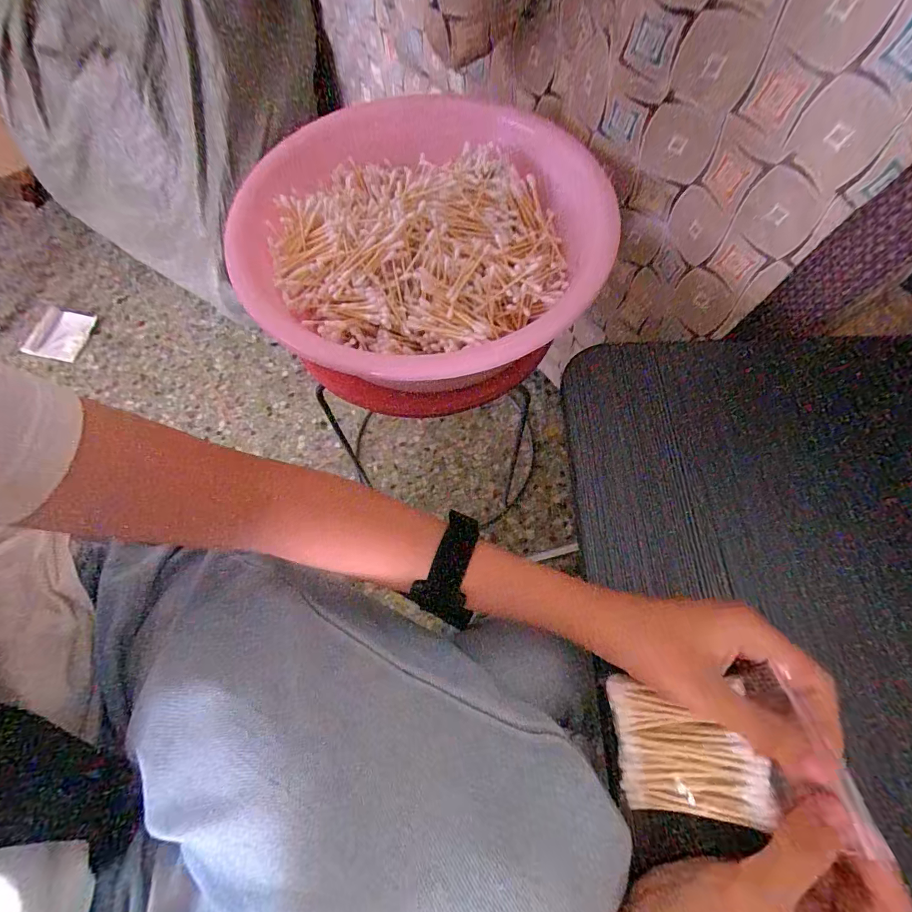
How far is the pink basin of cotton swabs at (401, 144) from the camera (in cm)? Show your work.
Edges: (223, 242), (619, 242)
Actual size ≈ 39.8 cm
Apparent size = 619 - 223 = 396 px
Focal length ≈ 440 px
Depth = focal length * actual size / apparent size = 440 * 39.8 / 396 = 44.2 cm
